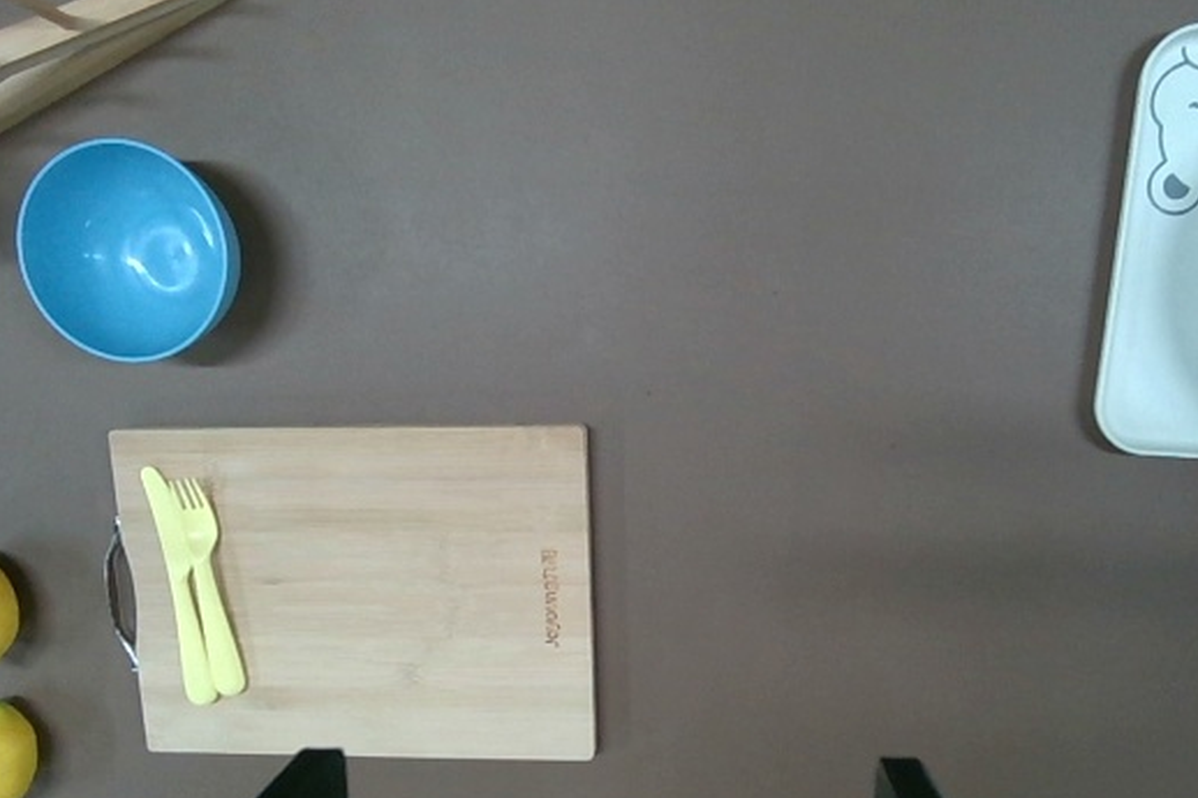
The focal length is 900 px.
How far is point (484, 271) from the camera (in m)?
0.593
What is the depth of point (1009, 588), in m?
0.614
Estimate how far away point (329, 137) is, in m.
0.583
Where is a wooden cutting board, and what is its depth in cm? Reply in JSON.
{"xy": [401, 567], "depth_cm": 61.6}
